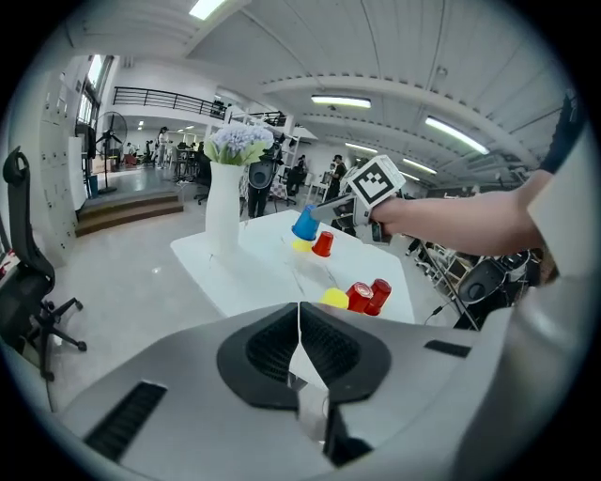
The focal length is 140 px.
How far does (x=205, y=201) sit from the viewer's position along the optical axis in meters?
2.550

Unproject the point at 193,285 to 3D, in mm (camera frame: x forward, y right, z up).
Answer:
(270, -238, -110)

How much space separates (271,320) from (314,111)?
4.913 m

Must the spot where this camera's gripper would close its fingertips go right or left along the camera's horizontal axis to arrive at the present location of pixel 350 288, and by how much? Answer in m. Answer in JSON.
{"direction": "right", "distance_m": 0.105}

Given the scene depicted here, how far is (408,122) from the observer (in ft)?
7.156

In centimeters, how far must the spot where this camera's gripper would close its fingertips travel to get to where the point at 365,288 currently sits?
22.9

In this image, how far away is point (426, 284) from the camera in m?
1.930

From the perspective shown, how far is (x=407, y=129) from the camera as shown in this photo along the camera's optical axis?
247.1 centimetres

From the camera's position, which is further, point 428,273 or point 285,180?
point 285,180

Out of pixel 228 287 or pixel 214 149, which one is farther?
pixel 228 287

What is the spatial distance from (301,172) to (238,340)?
12.519 feet

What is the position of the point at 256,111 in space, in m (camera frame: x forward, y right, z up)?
(3.976, -1.502, 4.496)

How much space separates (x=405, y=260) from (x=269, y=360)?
336.8 centimetres

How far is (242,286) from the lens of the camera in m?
0.300

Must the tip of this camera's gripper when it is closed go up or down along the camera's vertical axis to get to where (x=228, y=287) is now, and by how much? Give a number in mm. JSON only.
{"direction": "down", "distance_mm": 58}

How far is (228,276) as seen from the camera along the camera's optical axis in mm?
311

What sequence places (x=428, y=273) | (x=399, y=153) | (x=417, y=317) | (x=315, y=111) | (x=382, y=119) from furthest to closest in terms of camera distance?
1. (x=399, y=153)
2. (x=315, y=111)
3. (x=382, y=119)
4. (x=428, y=273)
5. (x=417, y=317)

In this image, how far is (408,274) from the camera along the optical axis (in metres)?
2.071

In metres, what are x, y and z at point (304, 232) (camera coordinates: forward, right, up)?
(0.350, 0.014, 0.011)

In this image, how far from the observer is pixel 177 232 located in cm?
148.6

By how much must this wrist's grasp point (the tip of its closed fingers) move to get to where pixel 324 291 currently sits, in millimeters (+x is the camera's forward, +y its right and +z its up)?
(243, 59, -90)

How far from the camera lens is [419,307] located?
1392 millimetres

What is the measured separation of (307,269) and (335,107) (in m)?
3.638

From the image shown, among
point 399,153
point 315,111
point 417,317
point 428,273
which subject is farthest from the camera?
point 399,153

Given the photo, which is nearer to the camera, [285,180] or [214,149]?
[214,149]

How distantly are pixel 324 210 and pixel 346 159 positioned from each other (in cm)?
526.4

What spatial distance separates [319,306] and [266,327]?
43 mm
